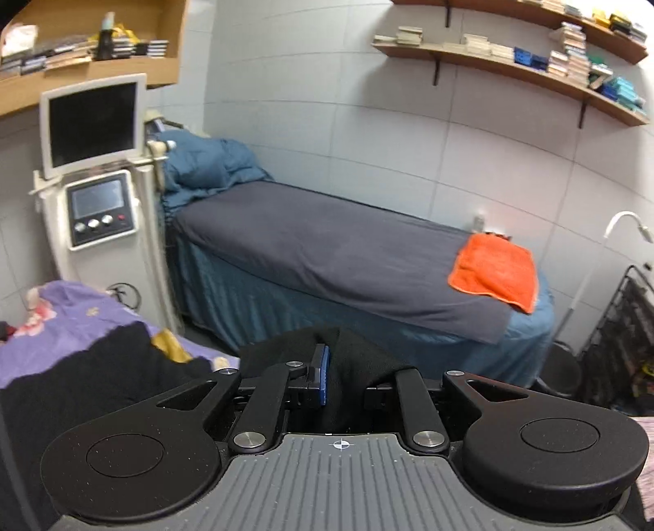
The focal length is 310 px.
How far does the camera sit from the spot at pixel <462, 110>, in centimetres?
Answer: 117
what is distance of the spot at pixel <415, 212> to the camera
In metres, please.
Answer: 1.49
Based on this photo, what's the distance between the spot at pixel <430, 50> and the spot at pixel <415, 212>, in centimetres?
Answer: 82
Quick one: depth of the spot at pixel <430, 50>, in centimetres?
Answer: 103
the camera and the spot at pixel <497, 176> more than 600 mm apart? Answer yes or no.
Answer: yes
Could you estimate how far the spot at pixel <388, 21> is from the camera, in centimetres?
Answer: 115
